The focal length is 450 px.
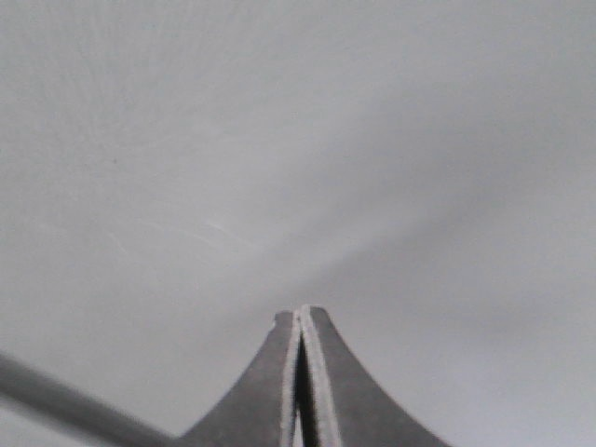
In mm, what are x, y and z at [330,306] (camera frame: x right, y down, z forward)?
(15, 48, 236)

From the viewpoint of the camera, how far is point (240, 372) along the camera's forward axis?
0.238 metres

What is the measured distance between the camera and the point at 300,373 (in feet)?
0.294

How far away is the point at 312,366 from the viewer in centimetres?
8.5

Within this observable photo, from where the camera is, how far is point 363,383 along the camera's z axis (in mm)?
78

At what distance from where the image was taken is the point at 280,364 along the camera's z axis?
0.084m

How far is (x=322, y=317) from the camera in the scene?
0.112 meters

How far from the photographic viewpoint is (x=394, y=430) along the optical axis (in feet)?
0.210

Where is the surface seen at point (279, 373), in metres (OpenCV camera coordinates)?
(-0.004, 0.028, 0.081)

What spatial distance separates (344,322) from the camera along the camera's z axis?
240 mm

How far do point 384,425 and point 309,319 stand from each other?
1.69 inches

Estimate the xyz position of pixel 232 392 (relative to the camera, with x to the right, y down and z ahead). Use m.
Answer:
(-0.011, 0.030, 0.076)

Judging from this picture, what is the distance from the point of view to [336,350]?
0.295 ft
